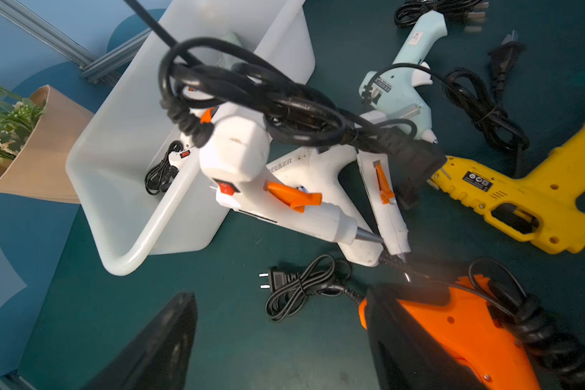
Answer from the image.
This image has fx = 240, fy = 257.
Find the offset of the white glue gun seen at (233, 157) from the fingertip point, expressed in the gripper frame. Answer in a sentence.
It's 2.2cm left, 4.0cm up and 4.7cm forward.
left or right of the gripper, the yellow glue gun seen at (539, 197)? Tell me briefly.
right
